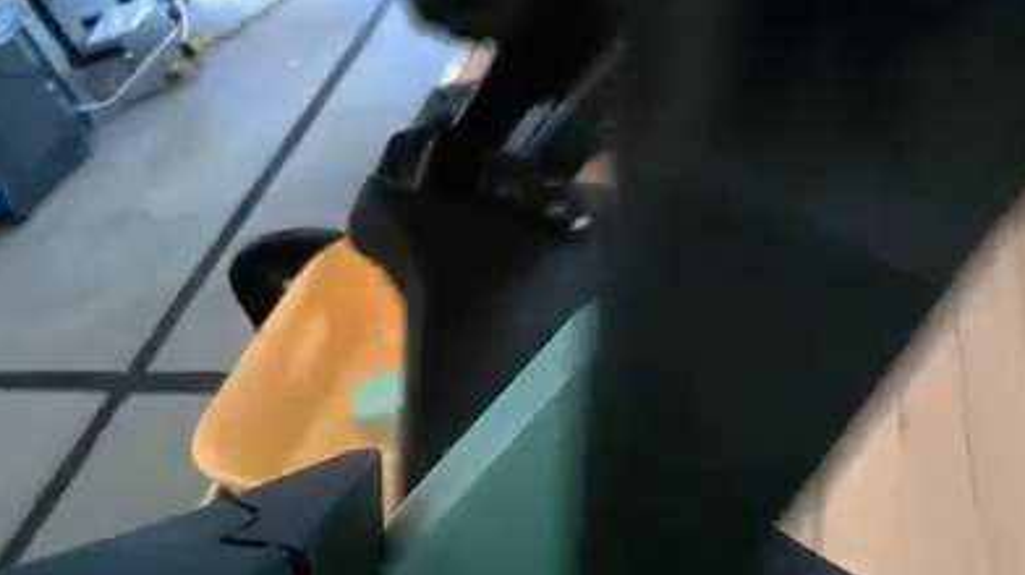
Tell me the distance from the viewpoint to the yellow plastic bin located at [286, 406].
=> 42.0 cm
